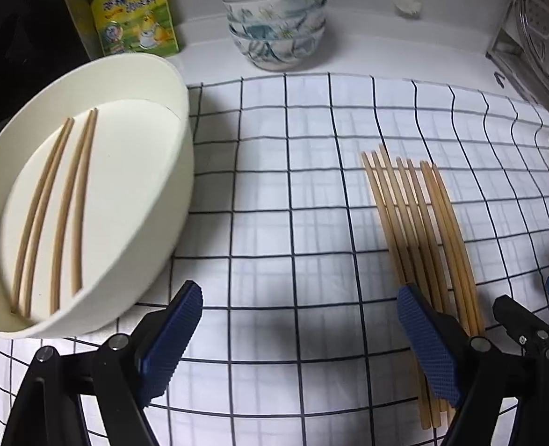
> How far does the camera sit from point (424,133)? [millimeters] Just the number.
263
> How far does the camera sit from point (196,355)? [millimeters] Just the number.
184
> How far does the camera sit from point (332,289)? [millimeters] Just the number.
201
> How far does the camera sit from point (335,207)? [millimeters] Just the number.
230
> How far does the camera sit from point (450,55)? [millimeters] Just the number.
344
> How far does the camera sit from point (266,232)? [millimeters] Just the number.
224
